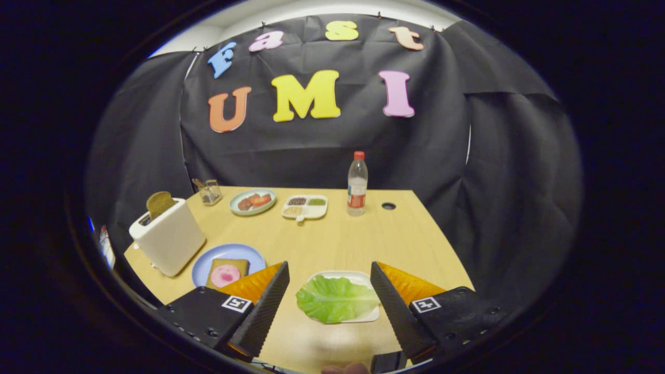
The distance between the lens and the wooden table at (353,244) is 42.1 cm.
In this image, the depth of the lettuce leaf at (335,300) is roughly 22.6 cm.
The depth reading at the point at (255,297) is 7.4 cm.
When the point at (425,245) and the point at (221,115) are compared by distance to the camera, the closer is the point at (425,245).
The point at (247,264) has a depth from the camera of 31.4 cm.
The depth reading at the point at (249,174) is 86.9 cm.
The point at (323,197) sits 64.8 cm from the camera.
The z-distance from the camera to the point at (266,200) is 61.7 cm.
